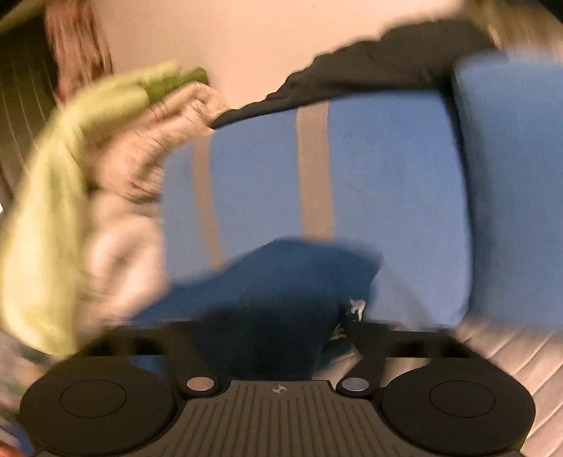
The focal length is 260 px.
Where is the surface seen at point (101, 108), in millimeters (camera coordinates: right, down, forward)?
(-390, -302, 419)

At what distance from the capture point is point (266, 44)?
53.9 centimetres

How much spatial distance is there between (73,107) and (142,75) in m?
0.205

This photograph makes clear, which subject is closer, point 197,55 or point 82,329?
point 82,329

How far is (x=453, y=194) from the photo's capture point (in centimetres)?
22.9

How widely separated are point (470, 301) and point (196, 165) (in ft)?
1.484

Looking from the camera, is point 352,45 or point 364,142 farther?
point 352,45

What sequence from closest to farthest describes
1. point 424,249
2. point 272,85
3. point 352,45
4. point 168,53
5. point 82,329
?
point 424,249 < point 352,45 < point 82,329 < point 272,85 < point 168,53

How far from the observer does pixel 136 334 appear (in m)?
0.077

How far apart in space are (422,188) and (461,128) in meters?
0.090

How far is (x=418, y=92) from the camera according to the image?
0.761 ft

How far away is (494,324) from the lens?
231 millimetres

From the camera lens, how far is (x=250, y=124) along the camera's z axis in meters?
0.350

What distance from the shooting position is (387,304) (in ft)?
0.969

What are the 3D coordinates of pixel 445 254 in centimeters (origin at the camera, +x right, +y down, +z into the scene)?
(17.7, 0.9, 24.2)

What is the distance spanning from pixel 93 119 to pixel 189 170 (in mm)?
280

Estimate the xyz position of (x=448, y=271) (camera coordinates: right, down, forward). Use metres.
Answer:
(0.184, 0.028, 0.244)

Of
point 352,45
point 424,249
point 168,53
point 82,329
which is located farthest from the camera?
point 168,53

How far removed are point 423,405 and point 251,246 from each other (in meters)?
0.351

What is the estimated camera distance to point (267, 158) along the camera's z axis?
1.101 ft

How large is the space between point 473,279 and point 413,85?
0.760ft

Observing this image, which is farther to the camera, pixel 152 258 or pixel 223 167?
pixel 152 258

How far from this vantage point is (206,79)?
672mm
